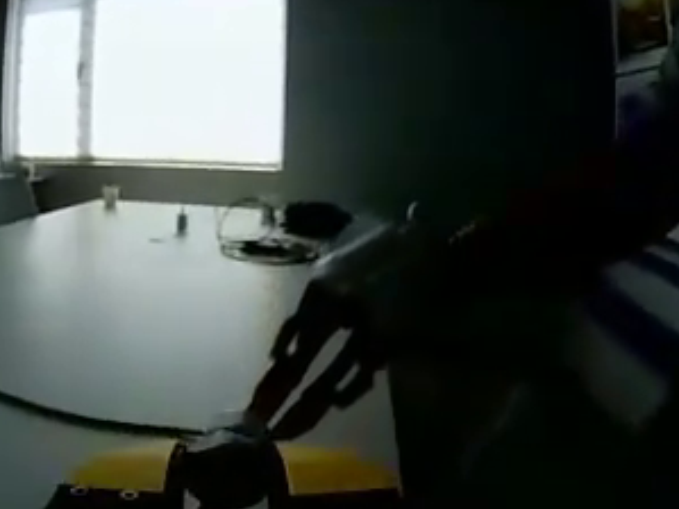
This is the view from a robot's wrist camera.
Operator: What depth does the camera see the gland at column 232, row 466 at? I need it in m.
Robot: 0.11 m
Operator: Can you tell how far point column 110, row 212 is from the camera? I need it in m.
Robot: 1.73 m
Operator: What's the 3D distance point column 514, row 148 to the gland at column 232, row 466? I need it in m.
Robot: 2.46 m
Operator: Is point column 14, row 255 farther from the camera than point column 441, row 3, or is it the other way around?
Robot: Point column 441, row 3
